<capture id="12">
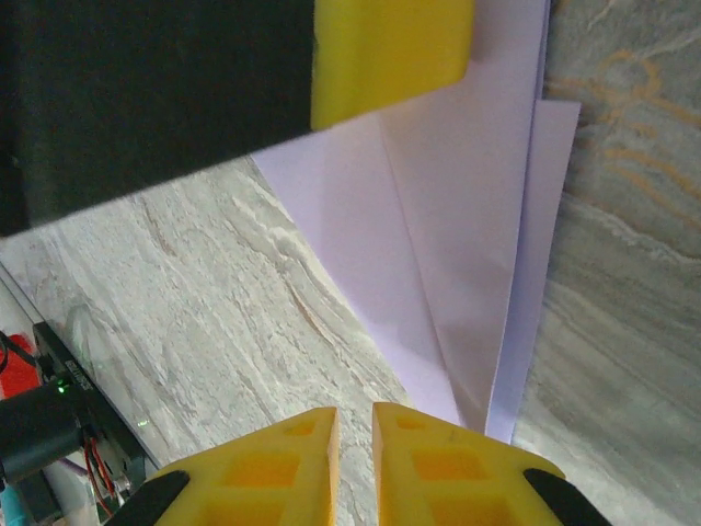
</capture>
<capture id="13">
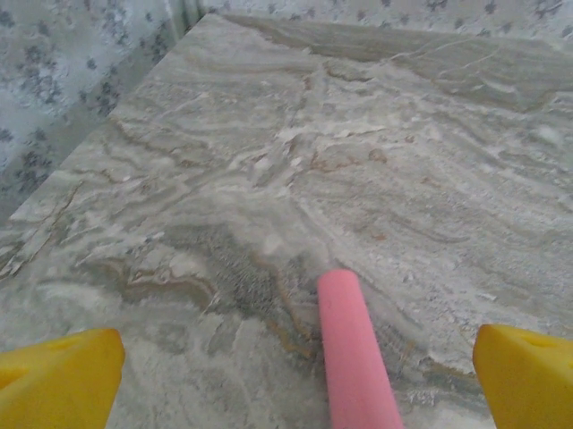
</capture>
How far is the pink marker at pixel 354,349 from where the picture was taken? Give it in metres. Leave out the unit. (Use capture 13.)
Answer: 0.150
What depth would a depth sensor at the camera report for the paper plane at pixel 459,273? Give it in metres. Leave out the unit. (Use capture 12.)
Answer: 0.098
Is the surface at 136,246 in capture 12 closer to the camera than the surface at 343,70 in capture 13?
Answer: Yes
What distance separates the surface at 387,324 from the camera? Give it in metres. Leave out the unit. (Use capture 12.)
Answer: 0.118
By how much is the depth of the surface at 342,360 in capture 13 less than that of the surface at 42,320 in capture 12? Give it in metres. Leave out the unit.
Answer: 0.265
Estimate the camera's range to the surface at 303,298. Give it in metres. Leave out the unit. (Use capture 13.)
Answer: 0.194
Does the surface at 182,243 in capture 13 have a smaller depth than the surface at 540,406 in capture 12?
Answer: No
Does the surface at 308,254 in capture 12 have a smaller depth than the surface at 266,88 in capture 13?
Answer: Yes
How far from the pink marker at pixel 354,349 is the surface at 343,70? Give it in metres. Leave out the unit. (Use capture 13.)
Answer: 0.281
